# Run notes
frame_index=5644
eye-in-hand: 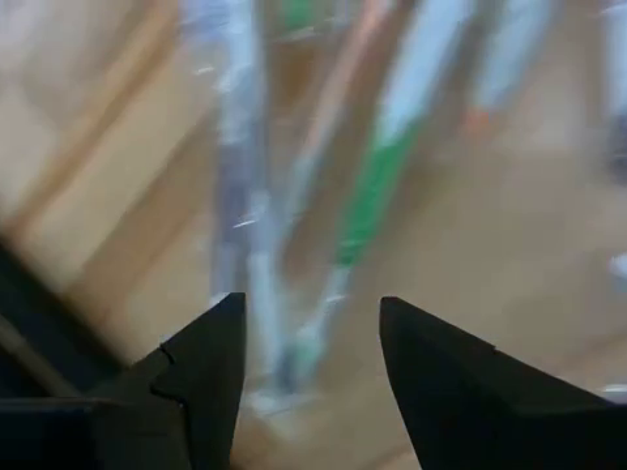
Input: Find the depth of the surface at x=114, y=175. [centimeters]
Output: 17.5 centimeters.
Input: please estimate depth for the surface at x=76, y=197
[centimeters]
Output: 18.2 centimeters.
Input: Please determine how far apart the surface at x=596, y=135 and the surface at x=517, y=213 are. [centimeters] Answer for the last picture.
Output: 3.2 centimeters.
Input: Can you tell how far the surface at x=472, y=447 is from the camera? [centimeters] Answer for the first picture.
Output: 6.8 centimeters.
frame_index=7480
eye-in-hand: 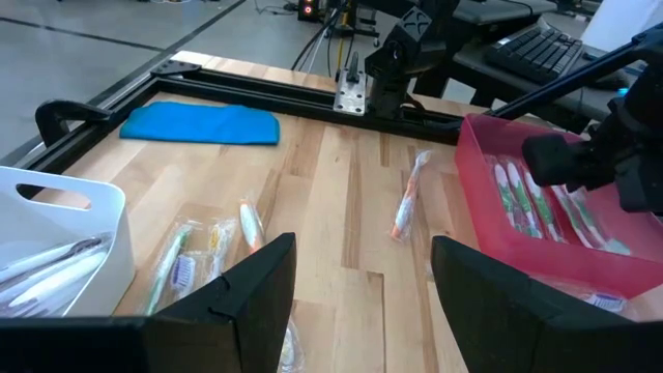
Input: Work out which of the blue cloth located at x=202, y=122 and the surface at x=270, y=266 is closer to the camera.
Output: The surface at x=270, y=266.
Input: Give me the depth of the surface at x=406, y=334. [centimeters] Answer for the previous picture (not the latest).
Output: 9.0 centimeters.
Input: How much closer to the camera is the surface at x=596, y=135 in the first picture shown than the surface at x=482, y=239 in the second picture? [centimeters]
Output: 23.5 centimeters.
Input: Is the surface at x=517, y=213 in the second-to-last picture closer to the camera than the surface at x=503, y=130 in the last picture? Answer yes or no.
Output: Yes.
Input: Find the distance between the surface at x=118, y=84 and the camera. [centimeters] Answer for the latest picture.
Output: 217.1 centimeters.
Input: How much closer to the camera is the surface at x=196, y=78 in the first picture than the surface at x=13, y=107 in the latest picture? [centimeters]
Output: 165.8 centimeters.
